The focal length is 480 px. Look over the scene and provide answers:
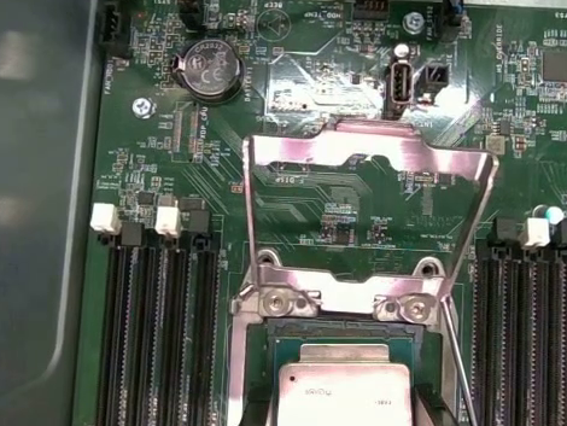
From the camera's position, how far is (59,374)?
0.532 feet

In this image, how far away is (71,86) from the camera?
16.1 cm

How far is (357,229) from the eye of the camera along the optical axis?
0.535 feet

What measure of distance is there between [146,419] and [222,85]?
11.5 centimetres

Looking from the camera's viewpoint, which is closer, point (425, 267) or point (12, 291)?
point (12, 291)

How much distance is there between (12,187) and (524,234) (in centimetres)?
15.0

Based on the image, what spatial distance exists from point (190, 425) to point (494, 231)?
11.8 centimetres

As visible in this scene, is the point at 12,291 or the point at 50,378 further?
the point at 50,378

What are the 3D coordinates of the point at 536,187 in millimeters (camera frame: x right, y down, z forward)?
(88, -9, 159)

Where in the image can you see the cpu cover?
(373, 139)

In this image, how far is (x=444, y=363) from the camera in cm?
15.6

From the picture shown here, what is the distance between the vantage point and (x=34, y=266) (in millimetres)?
147

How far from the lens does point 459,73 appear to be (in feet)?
0.54

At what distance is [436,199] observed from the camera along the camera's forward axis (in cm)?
16.2

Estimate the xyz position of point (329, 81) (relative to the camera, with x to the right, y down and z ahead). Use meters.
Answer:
(0.017, -0.047, 0.167)

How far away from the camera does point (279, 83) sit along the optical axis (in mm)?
169

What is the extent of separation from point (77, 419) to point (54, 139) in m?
0.09

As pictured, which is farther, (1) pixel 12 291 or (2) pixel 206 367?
(2) pixel 206 367
